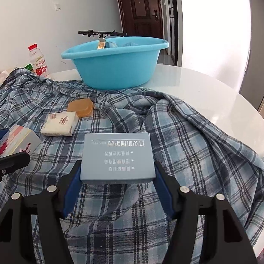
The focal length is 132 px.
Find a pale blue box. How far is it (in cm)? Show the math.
Location: (117, 157)
Edge pixels: (81, 159), (153, 157)
Size in pixels = √((153 − 81)² + (159 − 157)²) = 72 px
True size ≈ 6.1 cm
Distance from the camera = focal length × true size ÷ size in pixels = 132 × 6.1 ÷ 72 = 11.2 cm
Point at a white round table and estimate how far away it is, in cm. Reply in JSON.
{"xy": [214, 97], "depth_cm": 28.5}
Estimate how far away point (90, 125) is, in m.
0.26
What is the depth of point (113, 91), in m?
0.31
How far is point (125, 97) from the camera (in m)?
0.25
